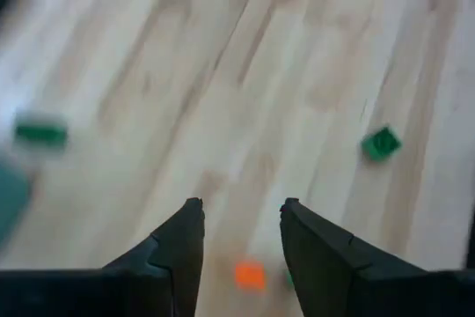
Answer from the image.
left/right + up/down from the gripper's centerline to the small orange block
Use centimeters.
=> 2.4cm to the right, then 17.5cm down
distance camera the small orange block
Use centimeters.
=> 32.0cm
